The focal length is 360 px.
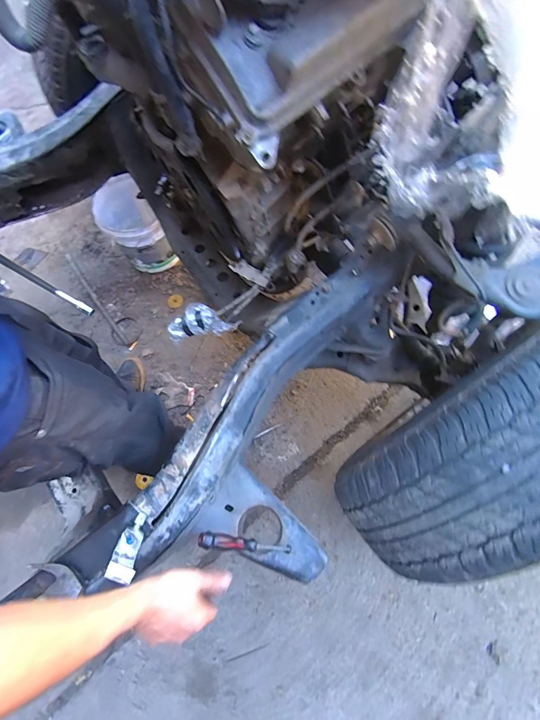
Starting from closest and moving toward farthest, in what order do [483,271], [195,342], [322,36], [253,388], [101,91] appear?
[322,36]
[483,271]
[253,388]
[101,91]
[195,342]

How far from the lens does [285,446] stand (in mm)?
1203

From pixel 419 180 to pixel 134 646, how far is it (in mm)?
1342

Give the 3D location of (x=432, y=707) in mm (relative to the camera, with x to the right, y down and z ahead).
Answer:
(432, 924, 946)

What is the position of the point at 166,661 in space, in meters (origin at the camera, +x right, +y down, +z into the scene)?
(-0.294, 0.859, 1.015)

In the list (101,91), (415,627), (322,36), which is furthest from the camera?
(415,627)

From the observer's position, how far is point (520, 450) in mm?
480

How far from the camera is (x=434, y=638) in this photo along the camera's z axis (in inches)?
39.54

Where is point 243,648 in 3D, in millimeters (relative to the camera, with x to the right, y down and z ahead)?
(-76, 819, 1011)

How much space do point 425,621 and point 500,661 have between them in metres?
0.212

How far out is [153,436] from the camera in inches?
28.91

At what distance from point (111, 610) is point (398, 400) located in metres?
1.083

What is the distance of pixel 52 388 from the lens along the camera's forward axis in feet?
1.492

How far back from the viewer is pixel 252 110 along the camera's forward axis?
0.400 metres

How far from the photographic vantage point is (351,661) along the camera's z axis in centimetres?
99.0

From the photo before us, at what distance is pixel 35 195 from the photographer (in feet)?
3.469

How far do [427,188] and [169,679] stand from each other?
1.338 m

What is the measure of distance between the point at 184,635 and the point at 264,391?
1.232ft

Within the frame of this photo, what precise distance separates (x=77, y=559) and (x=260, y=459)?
65.1 cm

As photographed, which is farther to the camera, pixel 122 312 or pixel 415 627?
pixel 122 312

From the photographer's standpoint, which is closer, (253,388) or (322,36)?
(322,36)

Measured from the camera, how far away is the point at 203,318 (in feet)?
2.855

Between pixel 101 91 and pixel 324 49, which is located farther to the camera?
pixel 101 91
